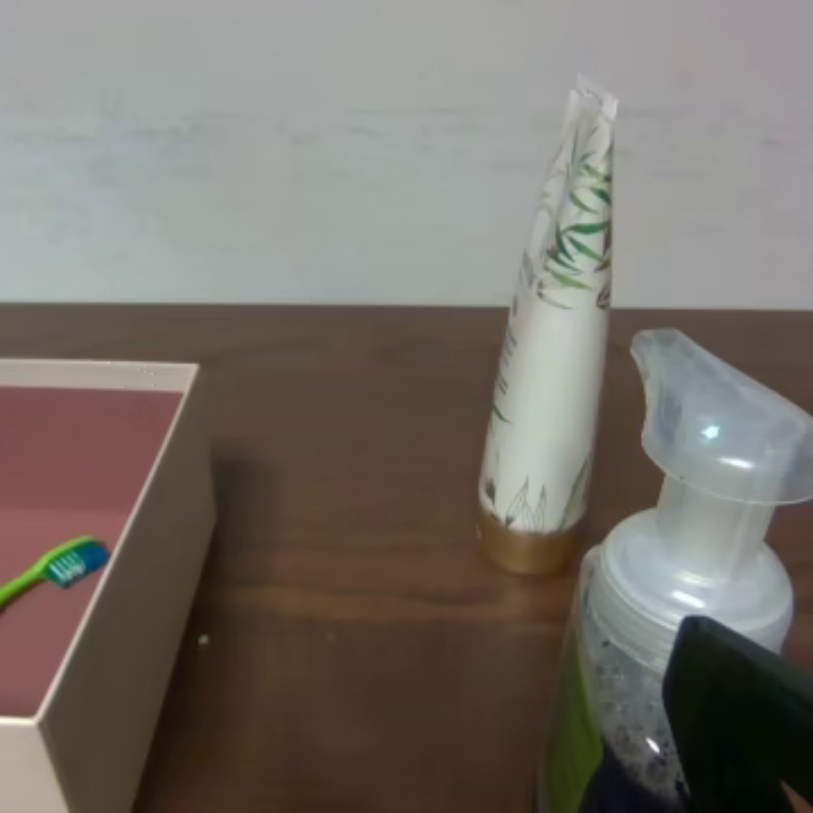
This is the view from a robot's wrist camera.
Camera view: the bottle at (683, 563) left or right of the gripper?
right
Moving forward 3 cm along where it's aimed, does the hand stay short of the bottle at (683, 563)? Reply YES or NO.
YES
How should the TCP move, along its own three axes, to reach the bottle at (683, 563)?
8.4 cm right, 2.8 cm down, 6.0 cm forward
